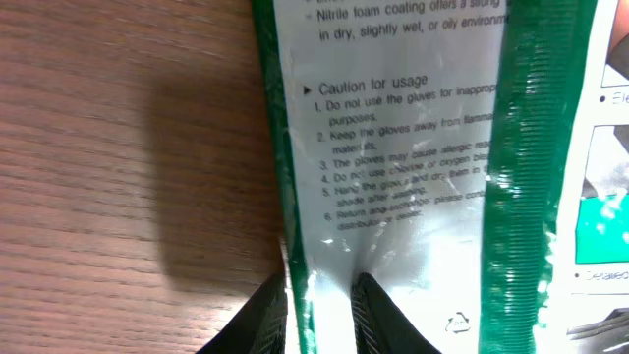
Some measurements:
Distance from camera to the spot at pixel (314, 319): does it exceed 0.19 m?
No.
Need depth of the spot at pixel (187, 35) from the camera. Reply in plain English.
Around 0.07 m.
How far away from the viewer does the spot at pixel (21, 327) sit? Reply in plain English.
The depth is 0.09 m.
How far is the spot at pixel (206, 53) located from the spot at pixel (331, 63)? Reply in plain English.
Approximately 0.03 m.
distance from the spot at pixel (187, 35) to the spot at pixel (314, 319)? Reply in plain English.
About 0.08 m.
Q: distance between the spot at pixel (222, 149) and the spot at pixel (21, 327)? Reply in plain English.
The distance is about 0.08 m.
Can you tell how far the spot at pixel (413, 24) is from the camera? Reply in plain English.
Looks like 0.07 m.
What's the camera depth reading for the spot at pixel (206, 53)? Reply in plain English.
Its depth is about 0.07 m.
